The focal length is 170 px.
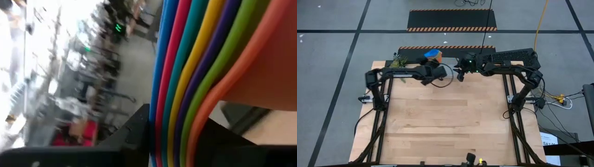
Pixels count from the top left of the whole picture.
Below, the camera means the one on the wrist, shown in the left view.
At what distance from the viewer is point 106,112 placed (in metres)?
3.327

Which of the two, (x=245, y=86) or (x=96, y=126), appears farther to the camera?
(x=96, y=126)

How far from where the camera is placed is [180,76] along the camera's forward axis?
65mm

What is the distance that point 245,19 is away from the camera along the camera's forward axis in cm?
4.9

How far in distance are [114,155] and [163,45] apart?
0.146 ft

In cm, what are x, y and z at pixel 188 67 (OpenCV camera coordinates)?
(1.5, -0.6, 6.2)

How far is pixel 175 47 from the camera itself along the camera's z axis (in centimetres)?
6.2

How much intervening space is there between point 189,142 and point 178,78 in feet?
0.096

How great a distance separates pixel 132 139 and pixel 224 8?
54 millimetres

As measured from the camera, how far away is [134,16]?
2047 mm

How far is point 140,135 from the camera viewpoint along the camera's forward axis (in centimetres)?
6.5

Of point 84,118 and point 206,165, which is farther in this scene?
point 84,118

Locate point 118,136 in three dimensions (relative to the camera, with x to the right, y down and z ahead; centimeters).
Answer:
(-1.2, 2.0, 6.4)

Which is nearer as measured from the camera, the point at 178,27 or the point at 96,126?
the point at 178,27

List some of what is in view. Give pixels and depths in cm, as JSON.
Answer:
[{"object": "stacked rims", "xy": [202, 78], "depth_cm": 6.2}]

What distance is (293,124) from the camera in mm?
217

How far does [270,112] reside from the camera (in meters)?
0.251
